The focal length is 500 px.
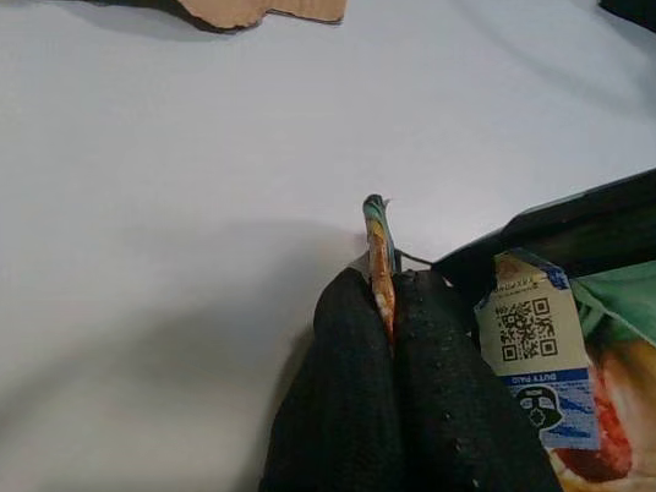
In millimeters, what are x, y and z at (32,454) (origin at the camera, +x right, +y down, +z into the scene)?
(-52, 37, 85)

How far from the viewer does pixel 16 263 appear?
106mm

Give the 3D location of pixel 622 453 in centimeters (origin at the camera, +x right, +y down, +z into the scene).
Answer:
(4.6, 3.2, 7.4)

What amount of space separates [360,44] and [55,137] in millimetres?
105

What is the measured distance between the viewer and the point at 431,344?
71 millimetres

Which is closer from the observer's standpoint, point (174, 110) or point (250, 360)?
point (250, 360)

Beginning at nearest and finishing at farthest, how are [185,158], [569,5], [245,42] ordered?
1. [185,158]
2. [245,42]
3. [569,5]

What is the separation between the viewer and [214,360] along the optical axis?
10.0 centimetres

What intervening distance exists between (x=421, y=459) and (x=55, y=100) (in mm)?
134

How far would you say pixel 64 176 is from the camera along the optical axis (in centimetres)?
12.1

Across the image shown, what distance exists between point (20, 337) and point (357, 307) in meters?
0.068

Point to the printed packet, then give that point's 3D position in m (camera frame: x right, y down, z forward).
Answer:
[603,386], at (0.045, 0.023, 0.079)

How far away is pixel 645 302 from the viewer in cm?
8.1

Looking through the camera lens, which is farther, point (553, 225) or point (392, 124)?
point (392, 124)

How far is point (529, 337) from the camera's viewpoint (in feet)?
0.290

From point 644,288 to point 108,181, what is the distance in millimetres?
118

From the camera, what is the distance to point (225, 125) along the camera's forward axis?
0.463 feet

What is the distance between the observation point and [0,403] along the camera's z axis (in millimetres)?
89
